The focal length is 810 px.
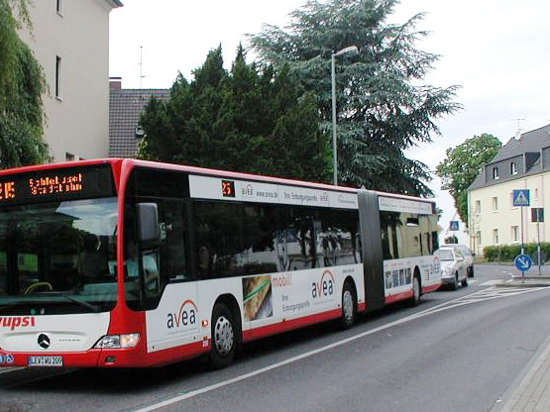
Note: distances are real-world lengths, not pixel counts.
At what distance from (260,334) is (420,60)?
2955 centimetres

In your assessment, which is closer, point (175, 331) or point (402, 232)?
point (175, 331)

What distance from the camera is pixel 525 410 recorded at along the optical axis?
7.95 m

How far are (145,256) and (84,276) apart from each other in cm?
77

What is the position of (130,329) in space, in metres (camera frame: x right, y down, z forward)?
(-1.71, 1.46, 9.41)

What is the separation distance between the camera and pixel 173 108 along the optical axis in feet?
89.3

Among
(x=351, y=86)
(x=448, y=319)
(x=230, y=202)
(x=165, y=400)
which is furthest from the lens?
(x=351, y=86)

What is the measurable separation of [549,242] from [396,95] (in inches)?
1107

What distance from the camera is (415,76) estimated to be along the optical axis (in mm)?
40238

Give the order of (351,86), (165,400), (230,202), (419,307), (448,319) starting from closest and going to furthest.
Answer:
(165,400)
(230,202)
(448,319)
(419,307)
(351,86)

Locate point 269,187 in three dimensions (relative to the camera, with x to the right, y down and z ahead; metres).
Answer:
(-0.11, -0.31, 13.71)

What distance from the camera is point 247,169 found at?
26.6 m

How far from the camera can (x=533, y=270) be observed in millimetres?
45122

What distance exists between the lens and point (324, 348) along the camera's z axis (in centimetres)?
1379

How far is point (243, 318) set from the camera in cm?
1230

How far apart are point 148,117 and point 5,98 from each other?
1170 centimetres

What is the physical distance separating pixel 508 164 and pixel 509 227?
5.80 m

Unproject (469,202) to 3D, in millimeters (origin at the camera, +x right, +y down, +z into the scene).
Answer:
(19049, -303, 81925)

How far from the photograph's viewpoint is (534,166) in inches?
2759

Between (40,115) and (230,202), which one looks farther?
(40,115)

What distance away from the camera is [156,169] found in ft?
34.2

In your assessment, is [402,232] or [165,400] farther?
[402,232]

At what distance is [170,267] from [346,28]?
31.0 m
